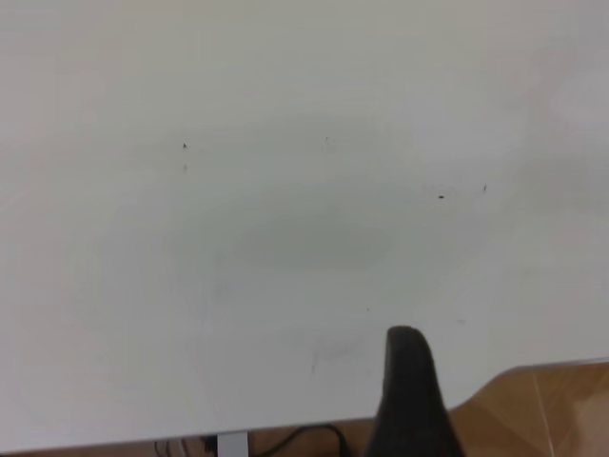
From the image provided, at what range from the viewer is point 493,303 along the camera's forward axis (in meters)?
0.430

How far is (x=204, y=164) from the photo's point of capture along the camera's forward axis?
482 millimetres

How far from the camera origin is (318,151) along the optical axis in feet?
1.582

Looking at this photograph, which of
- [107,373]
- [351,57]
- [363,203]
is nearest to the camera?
[107,373]

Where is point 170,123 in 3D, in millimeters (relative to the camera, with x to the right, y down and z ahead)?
(-119, -95, 497)

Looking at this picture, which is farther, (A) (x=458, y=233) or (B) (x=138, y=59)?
(B) (x=138, y=59)

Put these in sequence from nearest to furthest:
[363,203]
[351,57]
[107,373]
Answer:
1. [107,373]
2. [363,203]
3. [351,57]

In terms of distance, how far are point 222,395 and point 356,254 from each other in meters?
0.143

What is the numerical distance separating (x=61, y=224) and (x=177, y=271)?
0.104 meters

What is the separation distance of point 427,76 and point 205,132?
197 mm

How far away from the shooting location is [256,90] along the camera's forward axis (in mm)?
506

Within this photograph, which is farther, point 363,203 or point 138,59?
point 138,59

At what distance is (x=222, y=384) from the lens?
0.415 metres

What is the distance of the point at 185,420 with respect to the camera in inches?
16.03

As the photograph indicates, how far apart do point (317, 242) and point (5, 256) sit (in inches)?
9.55

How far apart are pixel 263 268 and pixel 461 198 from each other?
0.166 metres

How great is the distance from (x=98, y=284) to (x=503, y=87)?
0.367 metres

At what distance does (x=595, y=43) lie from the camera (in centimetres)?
50.9

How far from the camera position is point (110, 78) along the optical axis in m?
0.516

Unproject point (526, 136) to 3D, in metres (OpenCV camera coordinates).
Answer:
(0.176, -0.081, 0.480)

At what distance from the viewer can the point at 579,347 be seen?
0.416 metres

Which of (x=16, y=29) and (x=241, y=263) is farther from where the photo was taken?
(x=16, y=29)

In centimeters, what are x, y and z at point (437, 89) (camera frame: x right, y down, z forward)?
(10.8, -12.5, 50.0)
